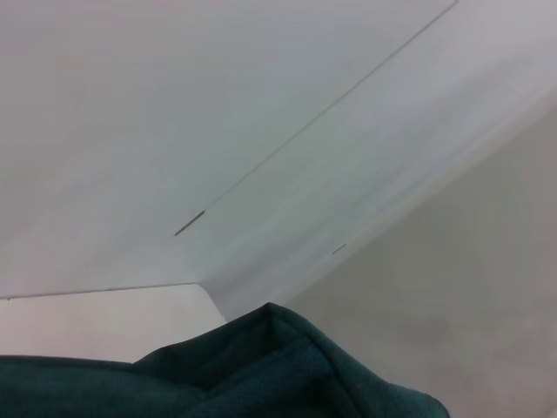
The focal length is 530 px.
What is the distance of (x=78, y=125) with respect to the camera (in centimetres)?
33.4

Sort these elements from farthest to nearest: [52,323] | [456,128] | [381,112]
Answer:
[456,128], [381,112], [52,323]

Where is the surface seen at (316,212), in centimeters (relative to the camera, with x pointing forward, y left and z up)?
(87.1, -7.1, 0.0)

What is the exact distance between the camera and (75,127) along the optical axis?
334 mm

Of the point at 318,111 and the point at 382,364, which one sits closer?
the point at 318,111

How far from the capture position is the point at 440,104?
0.759 meters

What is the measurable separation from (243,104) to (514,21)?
40.8cm

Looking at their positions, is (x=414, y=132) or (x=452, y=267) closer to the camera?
(x=414, y=132)

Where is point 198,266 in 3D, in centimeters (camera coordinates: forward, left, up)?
(74.5, 10.4, -7.8)

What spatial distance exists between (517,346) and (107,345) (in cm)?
138.0

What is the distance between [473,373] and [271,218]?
115.1 centimetres

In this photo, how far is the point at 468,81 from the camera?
0.742 meters

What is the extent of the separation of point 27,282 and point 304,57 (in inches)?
12.21

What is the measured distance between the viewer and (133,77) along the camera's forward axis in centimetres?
32.7

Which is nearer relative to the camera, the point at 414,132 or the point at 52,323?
the point at 52,323

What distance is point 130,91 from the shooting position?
0.335m

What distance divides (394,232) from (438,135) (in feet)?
2.578

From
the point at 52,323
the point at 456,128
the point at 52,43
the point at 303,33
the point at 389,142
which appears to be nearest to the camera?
the point at 52,43

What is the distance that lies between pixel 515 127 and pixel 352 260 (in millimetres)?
614

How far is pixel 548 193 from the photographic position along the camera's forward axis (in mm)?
1551

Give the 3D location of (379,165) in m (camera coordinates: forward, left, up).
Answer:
(0.856, -0.172, 0.074)

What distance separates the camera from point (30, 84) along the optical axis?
283mm

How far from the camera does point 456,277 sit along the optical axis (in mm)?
1619
